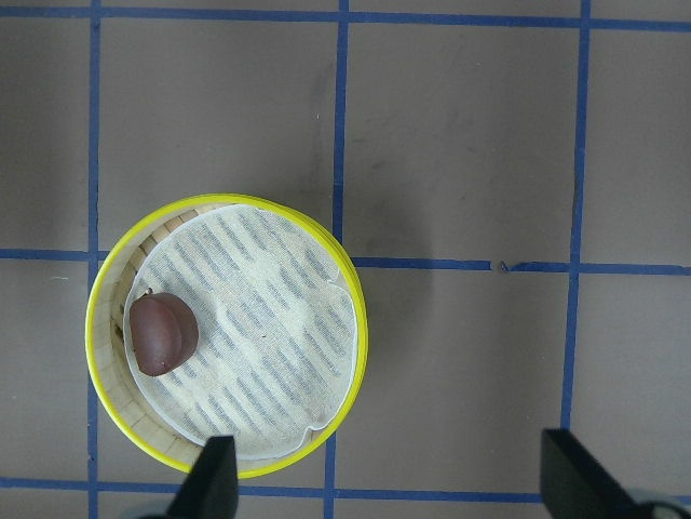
the spot at (586, 121) camera distance:
493 mm.
camera depth of the spot at (637, 60):
489 mm.
sensor-to-spot at (612, 443) distance:
512 mm.
depth to the spot at (561, 335):
506 mm.
the spot at (566, 131) range from camera:
494 mm.
the spot at (24, 168) depth from viewpoint:
497 mm.
the spot at (566, 131) → the spot at (24, 168) length:
541 mm.
